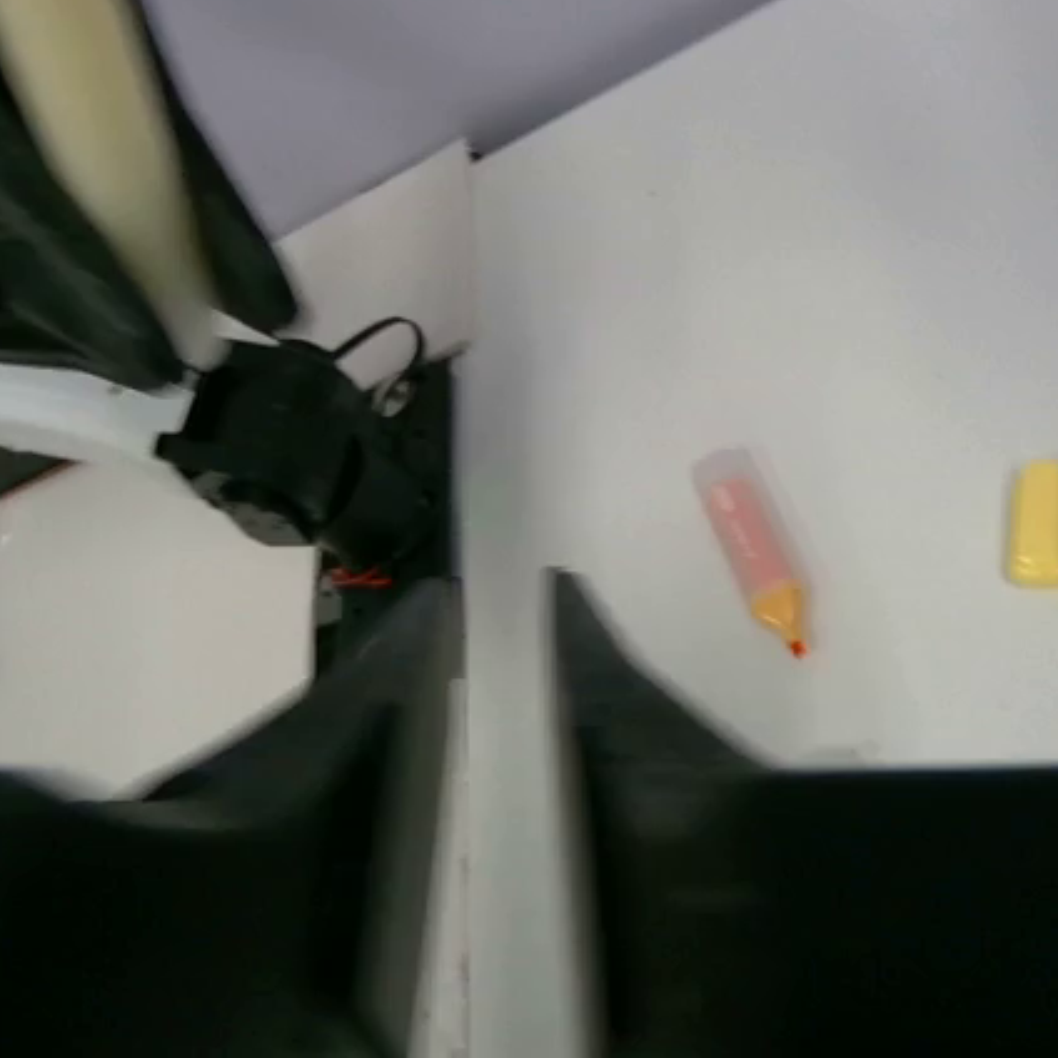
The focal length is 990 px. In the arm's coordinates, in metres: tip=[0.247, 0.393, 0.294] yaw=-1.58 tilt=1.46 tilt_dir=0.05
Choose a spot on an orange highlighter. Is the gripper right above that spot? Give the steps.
Orange highlighter: pixel (727, 482)
Going straight down, the gripper lands at: (909, 872)
Gap right in the image ~ -0.044 m
Gap up in the image ~ 0.167 m
Image right, in the arm's axes = (cos(yaw), sin(yaw)) = (cos(-1.58), sin(-1.58)) = (-0.009, -1.000)
Image up, in the arm's axes = (-sin(yaw), cos(yaw)) = (1.000, -0.009)
Move = gap right * image right + gap up * image up = -0.044 * (-0.009, -1.000) + 0.167 * (1.000, -0.009) = (0.167, 0.042) m
Goal = tip + move = (0.247, 0.393) + (0.167, 0.042) = (0.414, 0.435) m
Distance to move = sqrt(0.167**2 + 0.042**2) = 0.172 m
Lined up (within 0.02 m)? 0.172 >= 0.02, so no
